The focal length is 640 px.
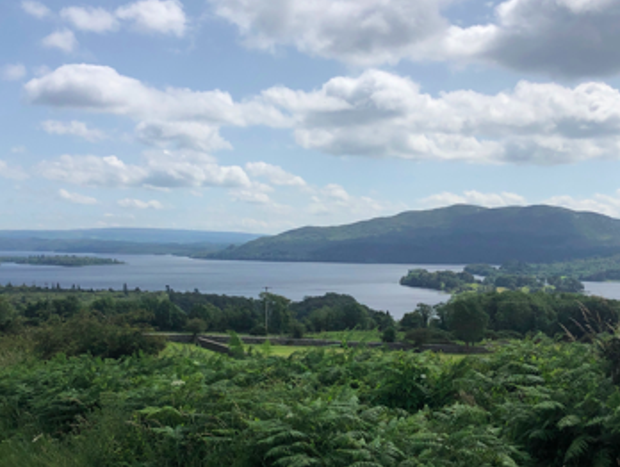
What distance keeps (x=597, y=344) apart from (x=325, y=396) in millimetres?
3238

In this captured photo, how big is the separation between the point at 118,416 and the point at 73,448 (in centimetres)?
110

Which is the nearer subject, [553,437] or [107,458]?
[553,437]

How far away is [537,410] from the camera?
256 inches

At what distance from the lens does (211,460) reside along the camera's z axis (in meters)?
6.77

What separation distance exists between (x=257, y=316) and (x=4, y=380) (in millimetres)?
58136

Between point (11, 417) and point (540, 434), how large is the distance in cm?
1013

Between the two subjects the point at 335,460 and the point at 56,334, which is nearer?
the point at 335,460

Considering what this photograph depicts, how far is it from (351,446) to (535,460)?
5.73ft

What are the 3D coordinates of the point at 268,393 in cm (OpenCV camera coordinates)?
(-54, 204, 806)

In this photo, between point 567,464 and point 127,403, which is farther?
point 127,403

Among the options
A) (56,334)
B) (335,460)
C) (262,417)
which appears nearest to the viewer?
(335,460)

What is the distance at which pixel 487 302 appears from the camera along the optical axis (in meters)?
60.5

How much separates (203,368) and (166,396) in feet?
5.88

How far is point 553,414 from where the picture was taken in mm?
6381

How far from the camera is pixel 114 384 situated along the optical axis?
10.7m

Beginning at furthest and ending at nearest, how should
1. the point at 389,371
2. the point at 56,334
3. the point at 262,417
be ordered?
the point at 56,334 > the point at 389,371 > the point at 262,417

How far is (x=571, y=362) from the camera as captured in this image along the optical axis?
835 centimetres

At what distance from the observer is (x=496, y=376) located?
8.71 m

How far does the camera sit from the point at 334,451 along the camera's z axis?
593 cm

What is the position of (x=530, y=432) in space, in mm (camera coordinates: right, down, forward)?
(2119, 1936, 6268)

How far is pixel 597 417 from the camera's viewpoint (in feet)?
19.1

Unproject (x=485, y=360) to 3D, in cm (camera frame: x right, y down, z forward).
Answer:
(259, 191, 961)
